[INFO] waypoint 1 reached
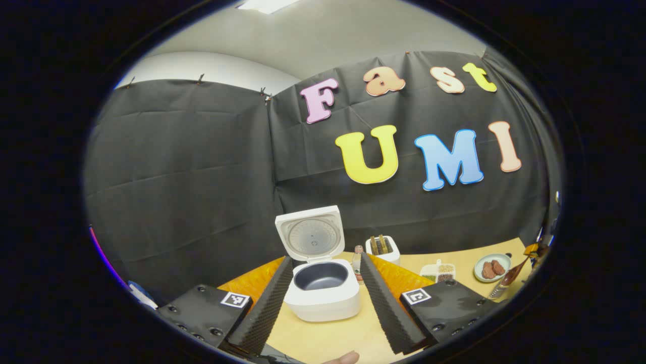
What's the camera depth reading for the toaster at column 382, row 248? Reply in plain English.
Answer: Its depth is about 602 millimeters.
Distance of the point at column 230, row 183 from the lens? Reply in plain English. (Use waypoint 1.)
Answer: I'd estimate 899 millimeters.
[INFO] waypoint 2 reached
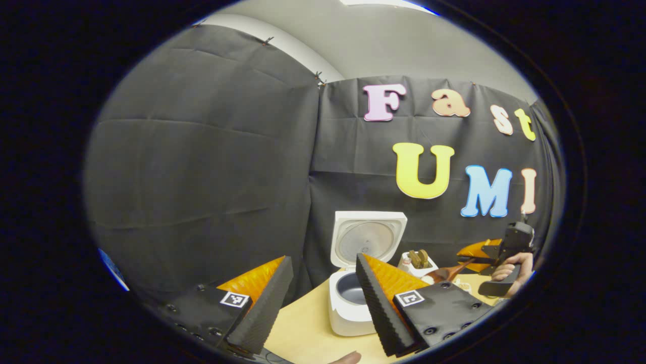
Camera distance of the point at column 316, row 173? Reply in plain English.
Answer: 1106 millimeters, roughly.
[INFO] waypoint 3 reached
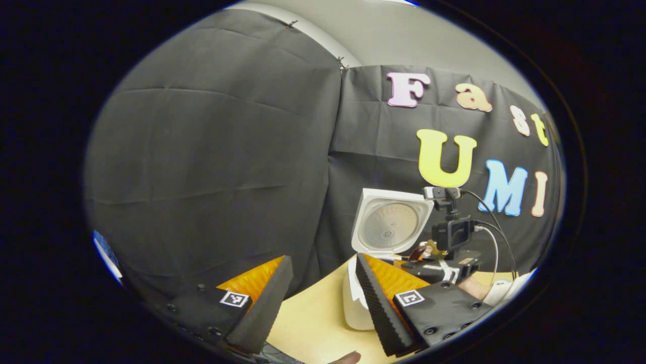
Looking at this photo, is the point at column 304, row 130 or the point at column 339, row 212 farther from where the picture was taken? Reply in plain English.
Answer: That's the point at column 339, row 212.
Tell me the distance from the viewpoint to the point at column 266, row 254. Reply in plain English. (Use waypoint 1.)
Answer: Estimated at 961 millimeters.
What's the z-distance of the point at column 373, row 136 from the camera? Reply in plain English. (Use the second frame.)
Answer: Depth: 939 millimeters.
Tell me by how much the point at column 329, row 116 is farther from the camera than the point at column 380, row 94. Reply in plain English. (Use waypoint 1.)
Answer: Estimated 214 millimeters.
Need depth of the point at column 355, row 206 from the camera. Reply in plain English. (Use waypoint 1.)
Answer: 945 millimeters from the camera.
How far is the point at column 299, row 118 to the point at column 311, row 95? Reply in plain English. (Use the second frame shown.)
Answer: Approximately 315 millimeters.
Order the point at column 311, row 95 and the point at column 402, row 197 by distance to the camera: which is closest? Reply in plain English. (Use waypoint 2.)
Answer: The point at column 402, row 197 is nearer the lens.
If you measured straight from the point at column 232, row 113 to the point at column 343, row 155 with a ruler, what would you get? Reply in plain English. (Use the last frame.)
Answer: Just about 707 millimeters.
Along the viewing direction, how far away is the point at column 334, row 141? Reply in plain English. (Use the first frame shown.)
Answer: Close to 973 millimeters.
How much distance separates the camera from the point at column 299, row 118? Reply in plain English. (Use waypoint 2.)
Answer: About 992 millimeters from the camera.
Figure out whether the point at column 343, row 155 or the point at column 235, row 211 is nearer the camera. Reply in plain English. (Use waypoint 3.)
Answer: The point at column 235, row 211 is in front.
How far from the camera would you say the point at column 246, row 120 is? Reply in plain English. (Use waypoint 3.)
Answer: Depth: 565 millimeters.
